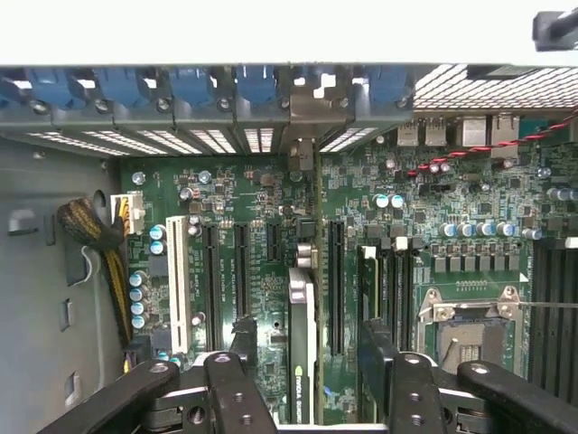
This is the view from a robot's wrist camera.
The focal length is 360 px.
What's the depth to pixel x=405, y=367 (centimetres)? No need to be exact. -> 10 centimetres
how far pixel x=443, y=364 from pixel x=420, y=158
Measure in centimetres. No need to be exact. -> 14 centimetres
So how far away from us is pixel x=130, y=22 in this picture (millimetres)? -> 78 millimetres
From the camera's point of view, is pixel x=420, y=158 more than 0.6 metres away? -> no
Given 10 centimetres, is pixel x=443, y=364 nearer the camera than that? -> no
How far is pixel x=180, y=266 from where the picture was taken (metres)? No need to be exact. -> 0.22 metres
